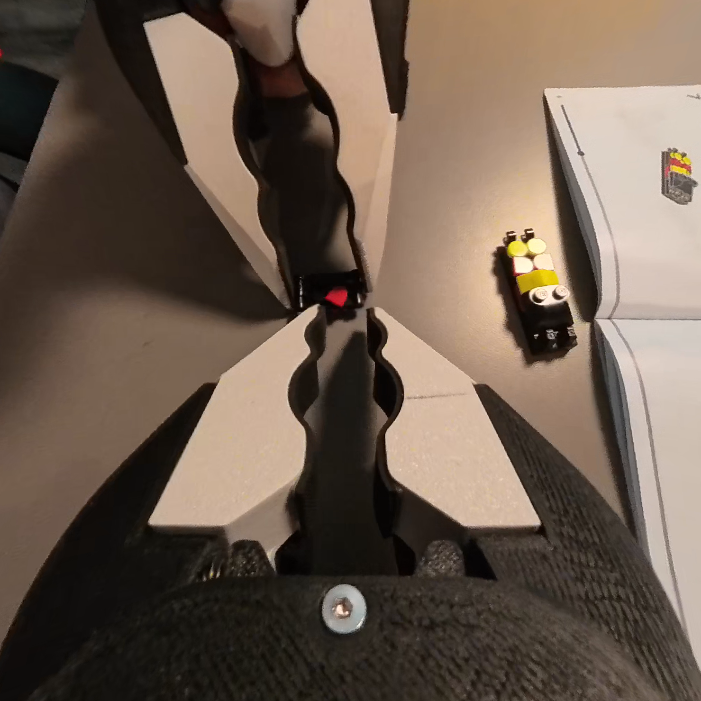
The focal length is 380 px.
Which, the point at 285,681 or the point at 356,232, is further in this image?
the point at 356,232

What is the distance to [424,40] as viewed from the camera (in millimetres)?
217

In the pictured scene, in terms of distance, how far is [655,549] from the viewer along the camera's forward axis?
0.128 meters

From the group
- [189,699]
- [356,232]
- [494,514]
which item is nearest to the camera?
[189,699]

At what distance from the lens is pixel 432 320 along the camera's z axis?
0.162m

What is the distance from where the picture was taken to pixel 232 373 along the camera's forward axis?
0.325ft

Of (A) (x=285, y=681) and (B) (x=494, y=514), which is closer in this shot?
(A) (x=285, y=681)

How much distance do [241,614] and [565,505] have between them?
55 millimetres

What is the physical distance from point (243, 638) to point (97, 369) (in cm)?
14.8

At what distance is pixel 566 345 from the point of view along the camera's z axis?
5.86 inches

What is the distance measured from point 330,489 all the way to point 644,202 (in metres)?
0.179

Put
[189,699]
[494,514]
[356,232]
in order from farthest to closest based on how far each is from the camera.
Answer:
1. [356,232]
2. [494,514]
3. [189,699]

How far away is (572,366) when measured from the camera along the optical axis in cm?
15.3

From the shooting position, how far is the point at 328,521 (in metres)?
0.138

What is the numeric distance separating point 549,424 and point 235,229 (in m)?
0.140

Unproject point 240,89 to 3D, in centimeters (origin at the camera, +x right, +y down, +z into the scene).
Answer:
(-3.6, -8.6, 12.4)

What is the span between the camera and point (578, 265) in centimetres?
16.8

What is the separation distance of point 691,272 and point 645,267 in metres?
0.018

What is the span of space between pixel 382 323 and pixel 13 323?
16.6 centimetres

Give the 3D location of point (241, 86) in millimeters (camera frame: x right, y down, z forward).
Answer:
(-36, -87, 124)

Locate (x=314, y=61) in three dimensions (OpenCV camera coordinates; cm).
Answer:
(-1.2, -9.3, 12.2)

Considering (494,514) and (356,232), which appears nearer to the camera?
(494,514)

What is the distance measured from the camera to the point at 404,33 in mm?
120
